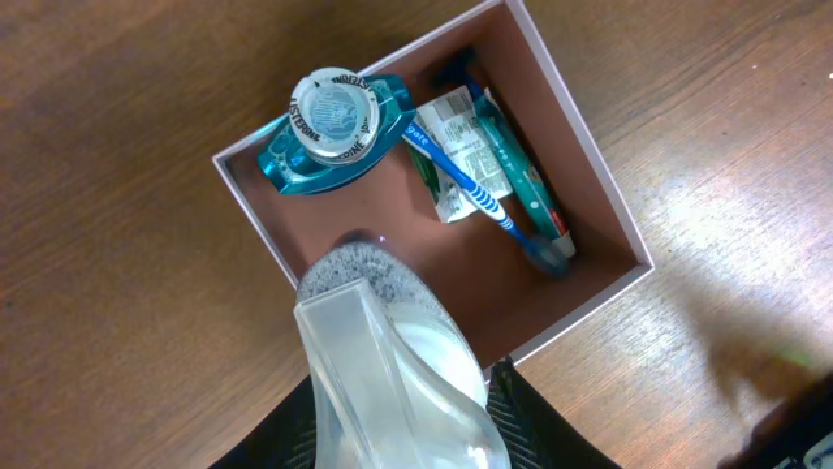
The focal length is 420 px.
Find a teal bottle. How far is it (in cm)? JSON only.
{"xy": [345, 121], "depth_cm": 14.7}
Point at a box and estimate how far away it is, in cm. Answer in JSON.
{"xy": [513, 306], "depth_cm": 33.4}
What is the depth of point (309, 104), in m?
0.15
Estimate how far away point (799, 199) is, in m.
0.38
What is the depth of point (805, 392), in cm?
40.3
